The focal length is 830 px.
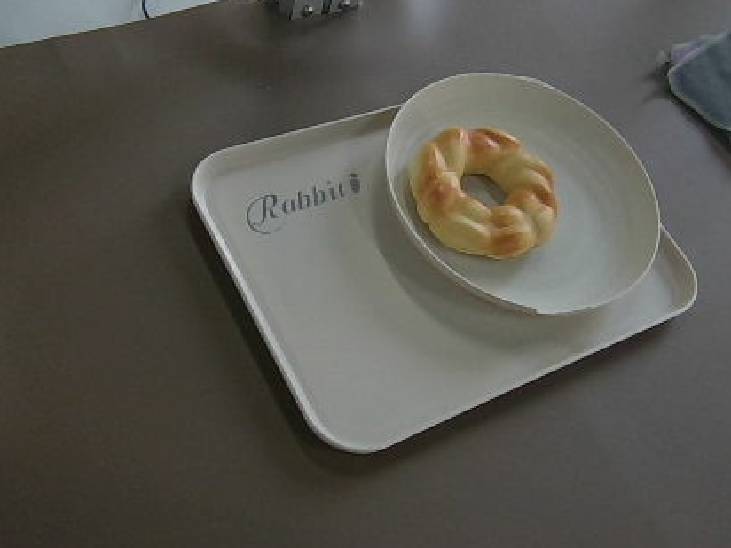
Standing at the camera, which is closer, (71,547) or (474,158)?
(71,547)

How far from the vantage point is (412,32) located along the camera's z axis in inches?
28.32

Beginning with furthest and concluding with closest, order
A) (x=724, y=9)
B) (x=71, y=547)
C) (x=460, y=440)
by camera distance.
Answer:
(x=724, y=9) > (x=460, y=440) > (x=71, y=547)

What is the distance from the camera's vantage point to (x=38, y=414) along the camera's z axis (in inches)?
17.59

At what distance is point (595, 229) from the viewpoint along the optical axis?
602mm

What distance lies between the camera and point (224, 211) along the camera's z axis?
54.4 centimetres

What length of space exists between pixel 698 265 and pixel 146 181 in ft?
1.36

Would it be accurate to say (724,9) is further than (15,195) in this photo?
Yes

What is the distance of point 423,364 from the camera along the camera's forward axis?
50.9 cm

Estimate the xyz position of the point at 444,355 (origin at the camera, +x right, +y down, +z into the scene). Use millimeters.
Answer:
(49, 51, 516)

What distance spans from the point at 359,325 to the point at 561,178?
0.714 ft

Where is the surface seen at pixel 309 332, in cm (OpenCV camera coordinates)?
(-3.4, 3.6, 50.0)

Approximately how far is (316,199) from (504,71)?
25.6cm

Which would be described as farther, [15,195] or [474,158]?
[474,158]

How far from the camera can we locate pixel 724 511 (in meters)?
0.50

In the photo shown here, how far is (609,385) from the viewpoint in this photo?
1.769 ft

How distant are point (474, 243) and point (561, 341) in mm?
88

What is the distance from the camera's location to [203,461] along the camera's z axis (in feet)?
1.47

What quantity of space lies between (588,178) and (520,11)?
23.4 cm

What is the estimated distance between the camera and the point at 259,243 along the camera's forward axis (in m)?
0.53

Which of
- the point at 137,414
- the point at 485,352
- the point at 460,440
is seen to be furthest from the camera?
the point at 485,352

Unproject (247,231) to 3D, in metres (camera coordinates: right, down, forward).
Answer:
(-0.076, -0.027, 0.532)

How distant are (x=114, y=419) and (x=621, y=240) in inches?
14.51
